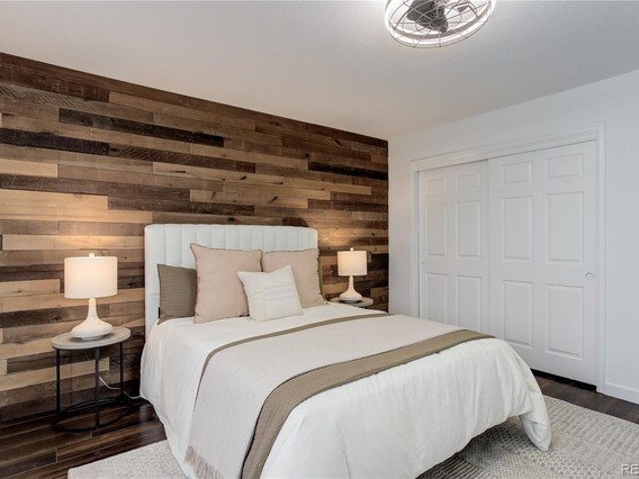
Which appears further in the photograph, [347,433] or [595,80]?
[595,80]

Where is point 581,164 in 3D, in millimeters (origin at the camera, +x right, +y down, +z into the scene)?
(2202, -630, 3081)

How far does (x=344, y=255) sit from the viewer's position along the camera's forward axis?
396cm

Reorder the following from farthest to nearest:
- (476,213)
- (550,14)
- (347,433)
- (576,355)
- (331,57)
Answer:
(476,213)
(576,355)
(331,57)
(550,14)
(347,433)

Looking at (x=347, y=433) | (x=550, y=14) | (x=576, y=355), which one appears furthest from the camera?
(x=576, y=355)

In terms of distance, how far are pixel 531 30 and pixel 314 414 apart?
2.43 metres

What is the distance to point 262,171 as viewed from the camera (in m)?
3.72

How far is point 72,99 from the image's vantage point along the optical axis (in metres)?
2.83

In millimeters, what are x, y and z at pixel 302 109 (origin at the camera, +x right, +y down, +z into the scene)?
(-165, -1248, 3623)

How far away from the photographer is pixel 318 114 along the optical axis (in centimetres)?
375

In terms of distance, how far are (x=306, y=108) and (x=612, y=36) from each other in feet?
7.70

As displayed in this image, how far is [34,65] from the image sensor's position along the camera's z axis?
2.70 meters

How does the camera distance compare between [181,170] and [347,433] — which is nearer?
[347,433]

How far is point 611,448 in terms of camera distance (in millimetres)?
2131

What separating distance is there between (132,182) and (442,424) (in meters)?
2.77

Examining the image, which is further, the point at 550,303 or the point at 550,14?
the point at 550,303

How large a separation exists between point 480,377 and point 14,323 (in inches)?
117

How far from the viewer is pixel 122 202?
9.84ft

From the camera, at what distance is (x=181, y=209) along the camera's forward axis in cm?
327

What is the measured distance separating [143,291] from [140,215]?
614 mm

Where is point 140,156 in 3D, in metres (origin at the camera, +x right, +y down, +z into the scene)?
(-1.44, -0.66, 3.08)

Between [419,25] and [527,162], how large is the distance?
212 centimetres

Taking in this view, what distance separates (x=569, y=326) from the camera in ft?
10.4
